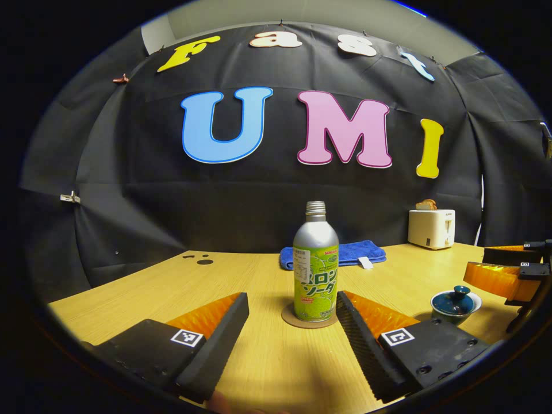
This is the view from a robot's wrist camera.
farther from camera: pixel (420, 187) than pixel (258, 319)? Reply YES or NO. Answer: YES
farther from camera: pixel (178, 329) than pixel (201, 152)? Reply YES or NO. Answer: NO
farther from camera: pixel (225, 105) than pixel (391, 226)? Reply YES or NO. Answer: NO
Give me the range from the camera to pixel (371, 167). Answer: 55.3 centimetres
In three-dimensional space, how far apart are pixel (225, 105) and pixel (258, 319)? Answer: 65.2 centimetres
